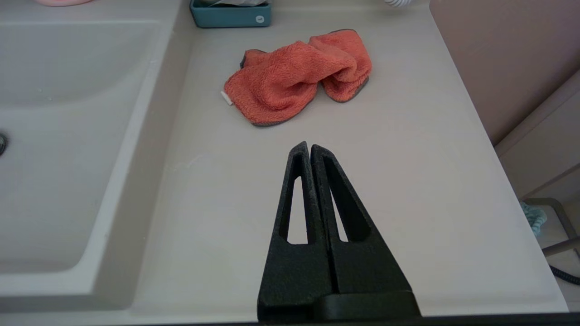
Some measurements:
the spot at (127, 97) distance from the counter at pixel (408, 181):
0.378 metres
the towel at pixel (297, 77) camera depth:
0.322 metres
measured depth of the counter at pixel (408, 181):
0.316 metres
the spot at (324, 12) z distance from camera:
0.434 metres
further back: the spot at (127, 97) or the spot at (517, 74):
the spot at (517, 74)
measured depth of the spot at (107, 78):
0.394 metres
